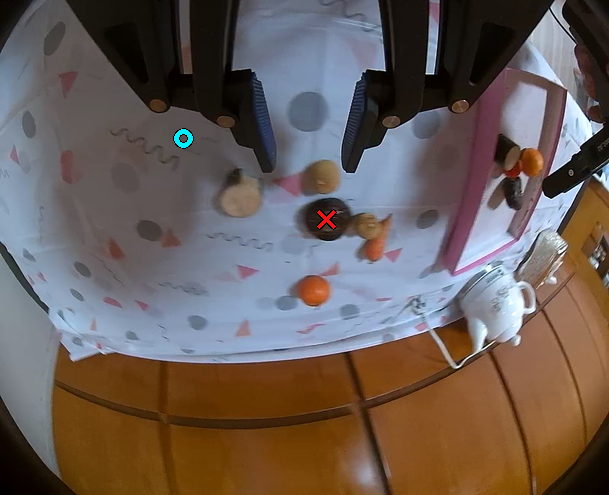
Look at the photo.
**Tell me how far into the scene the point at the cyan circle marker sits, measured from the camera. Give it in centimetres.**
About 15.1cm.

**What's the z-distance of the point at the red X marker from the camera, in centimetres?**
About 20.4cm.

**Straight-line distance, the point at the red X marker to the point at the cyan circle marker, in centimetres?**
About 13.7cm.

